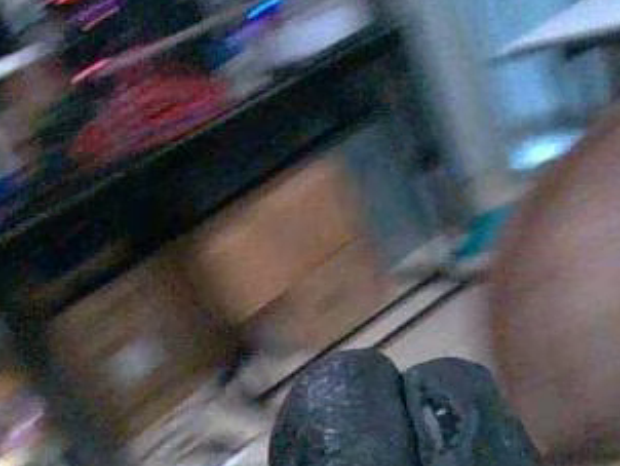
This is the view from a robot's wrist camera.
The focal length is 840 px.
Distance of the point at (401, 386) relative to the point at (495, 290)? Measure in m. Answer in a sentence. The segment joining the point at (495, 290) and the point at (401, 386) has a length of 0.812m.
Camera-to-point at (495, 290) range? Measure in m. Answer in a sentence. The distance from the camera to the point at (495, 290) is 0.873m.
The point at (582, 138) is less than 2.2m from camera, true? Yes.
